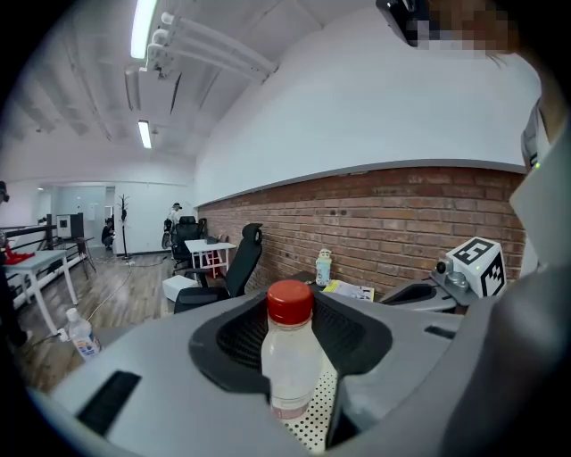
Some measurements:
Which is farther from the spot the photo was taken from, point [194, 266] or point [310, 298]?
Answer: point [194, 266]
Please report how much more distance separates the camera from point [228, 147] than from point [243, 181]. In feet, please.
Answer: 1.1
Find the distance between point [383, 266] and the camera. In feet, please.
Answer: 2.1
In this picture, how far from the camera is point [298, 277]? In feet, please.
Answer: 2.9
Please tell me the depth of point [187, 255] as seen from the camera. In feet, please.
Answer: 7.2
